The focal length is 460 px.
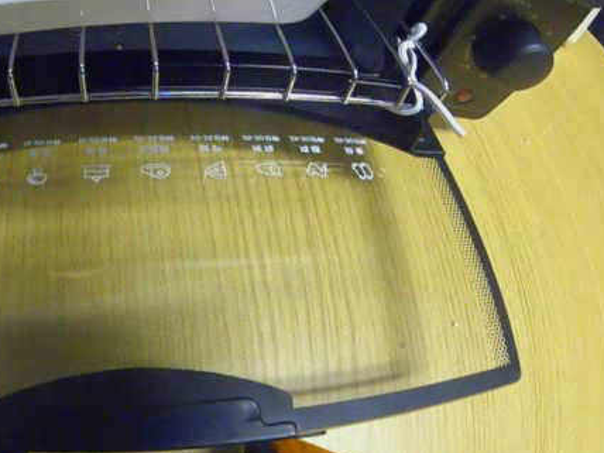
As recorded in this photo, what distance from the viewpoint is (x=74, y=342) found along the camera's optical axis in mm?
147

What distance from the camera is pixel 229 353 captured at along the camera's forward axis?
0.166m

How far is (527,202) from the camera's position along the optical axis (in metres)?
0.262

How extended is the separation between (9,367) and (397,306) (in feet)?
0.528

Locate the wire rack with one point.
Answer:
(126,81)

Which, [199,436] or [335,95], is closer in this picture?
[199,436]

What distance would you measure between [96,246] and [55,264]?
0.018m

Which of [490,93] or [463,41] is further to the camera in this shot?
[490,93]

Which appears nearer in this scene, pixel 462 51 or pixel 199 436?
pixel 199 436

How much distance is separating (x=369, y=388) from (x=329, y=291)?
0.049m

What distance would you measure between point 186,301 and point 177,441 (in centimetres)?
7.4

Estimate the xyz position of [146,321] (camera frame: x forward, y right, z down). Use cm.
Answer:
(16.0, -5.6, 4.0)

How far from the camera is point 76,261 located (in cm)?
15.8

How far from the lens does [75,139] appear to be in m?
0.176

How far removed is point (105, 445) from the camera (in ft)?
0.310

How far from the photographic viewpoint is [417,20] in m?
0.174

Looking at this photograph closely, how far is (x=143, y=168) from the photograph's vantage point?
18.2cm

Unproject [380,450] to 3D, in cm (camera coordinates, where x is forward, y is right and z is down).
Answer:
(17.1, 4.0, 10.3)
